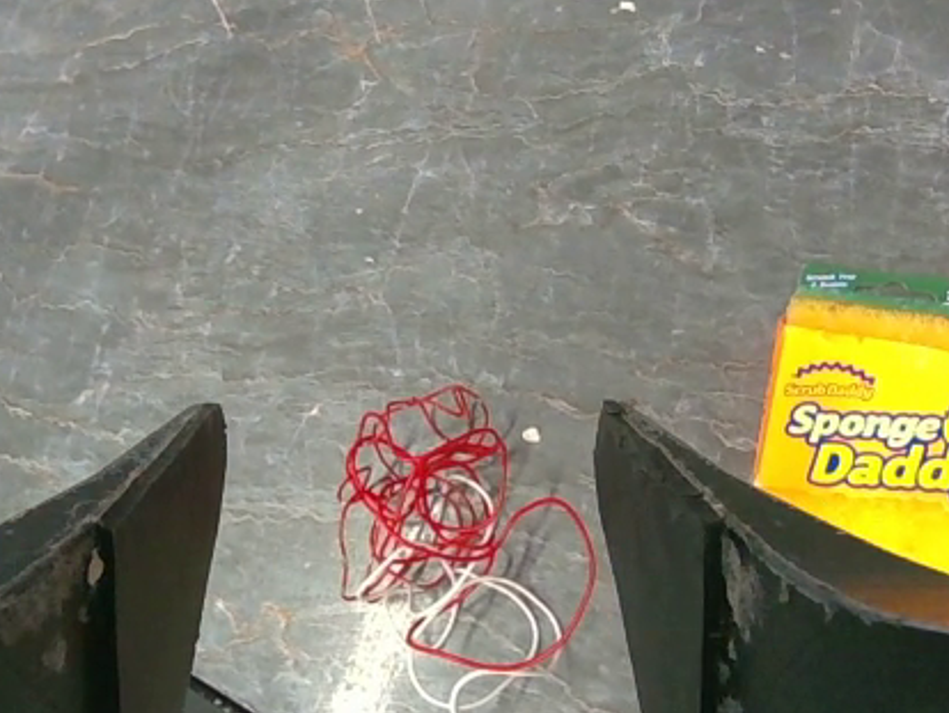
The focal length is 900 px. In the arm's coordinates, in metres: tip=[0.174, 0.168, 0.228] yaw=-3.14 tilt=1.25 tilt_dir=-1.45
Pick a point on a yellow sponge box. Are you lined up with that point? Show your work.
Yellow sponge box: at (899, 400)
Going straight down, the gripper lands at: (598, 546)
Gap right in the image ≈ 0.102 m
Gap up in the image ≈ 0.032 m
Image right, in the arm's axes = (cos(yaw), sin(yaw)) = (cos(-3.14), sin(-3.14)) = (-1.000, -0.002)
Image up, in the arm's axes = (-sin(yaw), cos(yaw)) = (0.002, -1.000)
Move = gap right · image right + gap up · image up = 0.102 · (-1.000, -0.002) + 0.032 · (0.002, -1.000) = (-0.102, -0.032) m
Goal = tip + move = (0.174, 0.168) + (-0.102, -0.032) = (0.072, 0.136) m
Distance to move = √((-0.102)² + (-0.032)²) = 0.107 m
Lined up (within 0.02 m)? 0.107 ≥ 0.02, so no
